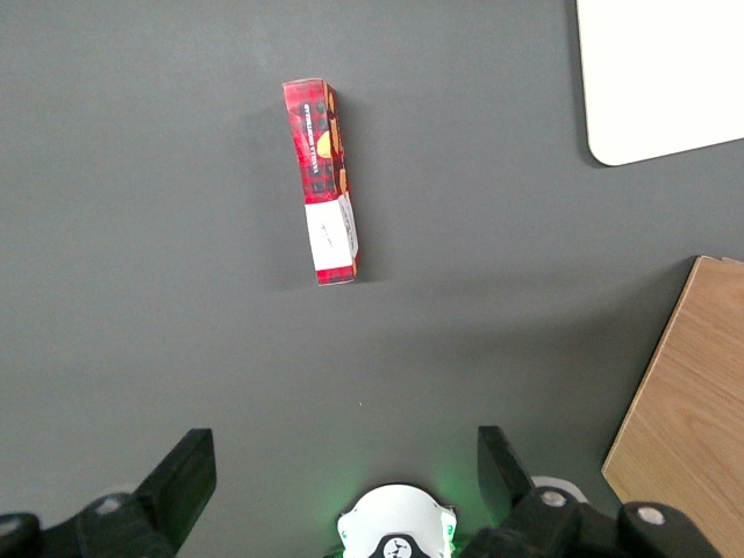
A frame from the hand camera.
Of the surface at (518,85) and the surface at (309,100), the surface at (309,100) is higher.
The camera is 23.0 inches above the table.
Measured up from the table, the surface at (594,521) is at 18.6 inches.
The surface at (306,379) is 0.0 inches above the table.
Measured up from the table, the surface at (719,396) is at 5.1 inches.
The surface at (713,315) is 2.7 inches above the table.
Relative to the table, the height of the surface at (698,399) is 4.2 inches.
